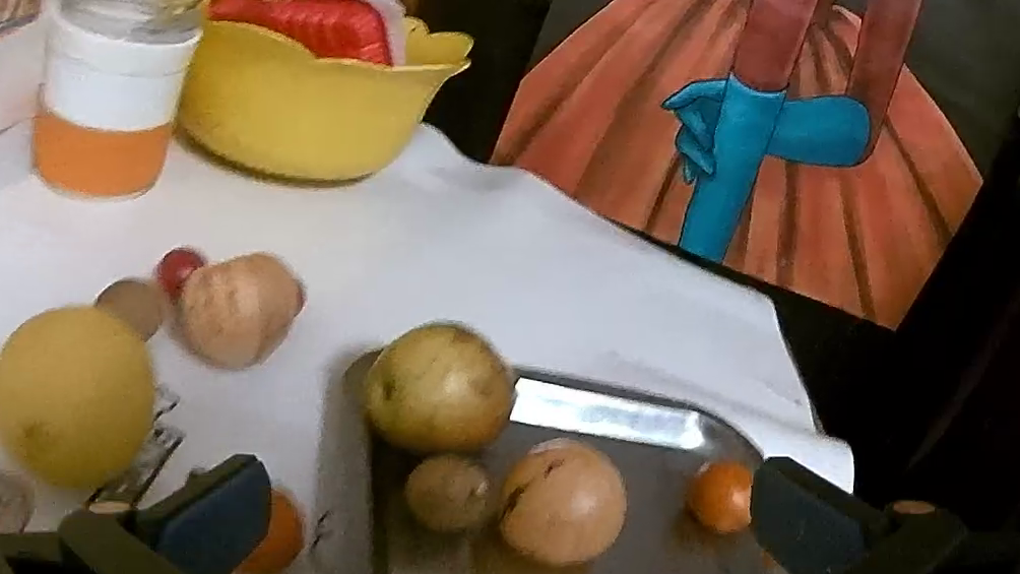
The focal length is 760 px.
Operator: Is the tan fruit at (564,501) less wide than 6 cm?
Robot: Yes
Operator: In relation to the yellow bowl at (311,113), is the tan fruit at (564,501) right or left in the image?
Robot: Right
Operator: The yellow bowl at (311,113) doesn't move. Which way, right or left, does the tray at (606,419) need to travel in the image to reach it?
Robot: Left
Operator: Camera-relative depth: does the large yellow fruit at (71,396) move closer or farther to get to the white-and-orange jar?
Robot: Farther
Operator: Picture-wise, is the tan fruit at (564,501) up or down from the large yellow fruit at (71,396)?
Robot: Down
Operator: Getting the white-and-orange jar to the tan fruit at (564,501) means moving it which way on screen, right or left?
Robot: Right
